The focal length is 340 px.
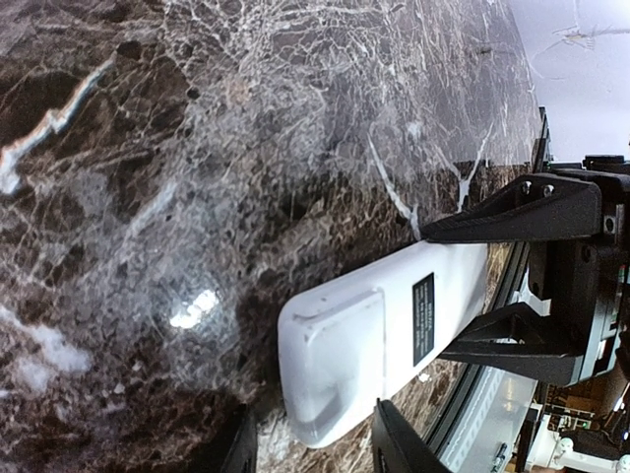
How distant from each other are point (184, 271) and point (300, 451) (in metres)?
0.085

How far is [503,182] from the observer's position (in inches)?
10.33

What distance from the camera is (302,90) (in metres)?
0.105

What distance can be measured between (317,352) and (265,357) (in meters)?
0.020

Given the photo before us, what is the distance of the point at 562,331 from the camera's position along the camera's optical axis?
0.447ft

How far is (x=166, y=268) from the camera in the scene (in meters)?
0.078

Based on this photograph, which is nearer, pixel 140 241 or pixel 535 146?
pixel 140 241

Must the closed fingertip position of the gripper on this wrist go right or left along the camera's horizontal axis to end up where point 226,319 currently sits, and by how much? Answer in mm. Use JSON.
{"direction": "left", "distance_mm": 25}

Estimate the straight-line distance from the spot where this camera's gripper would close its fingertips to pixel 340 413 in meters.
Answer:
0.011

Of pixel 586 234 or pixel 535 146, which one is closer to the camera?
pixel 586 234

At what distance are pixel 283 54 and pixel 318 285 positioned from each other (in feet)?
0.254

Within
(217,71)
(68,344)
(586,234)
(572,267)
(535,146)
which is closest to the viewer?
(68,344)

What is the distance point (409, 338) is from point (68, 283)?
0.112m

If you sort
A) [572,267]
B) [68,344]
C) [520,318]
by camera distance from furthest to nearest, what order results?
[520,318] → [572,267] → [68,344]

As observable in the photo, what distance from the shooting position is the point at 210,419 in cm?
8.7

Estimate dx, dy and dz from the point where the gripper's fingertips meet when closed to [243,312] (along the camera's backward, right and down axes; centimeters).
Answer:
(-0.1, -2.0, -3.3)

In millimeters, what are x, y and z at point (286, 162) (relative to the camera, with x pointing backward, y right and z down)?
(-102, -6, -23)

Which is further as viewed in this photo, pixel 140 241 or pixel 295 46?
pixel 295 46

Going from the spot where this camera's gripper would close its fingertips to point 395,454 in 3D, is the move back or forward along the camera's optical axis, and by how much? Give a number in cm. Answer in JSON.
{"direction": "back", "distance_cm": 2.7}

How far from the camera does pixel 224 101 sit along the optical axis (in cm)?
8.6

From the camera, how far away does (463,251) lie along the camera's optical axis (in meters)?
0.145

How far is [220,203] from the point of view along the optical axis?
0.287ft

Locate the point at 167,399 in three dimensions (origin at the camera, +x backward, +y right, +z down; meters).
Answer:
(-0.078, -0.037, 0.043)

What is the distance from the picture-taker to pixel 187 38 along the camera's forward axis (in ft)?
0.251

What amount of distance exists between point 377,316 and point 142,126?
0.285ft

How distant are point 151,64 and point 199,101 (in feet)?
0.054

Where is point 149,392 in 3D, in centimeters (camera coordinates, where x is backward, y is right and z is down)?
(-7.5, -4.1, 4.0)
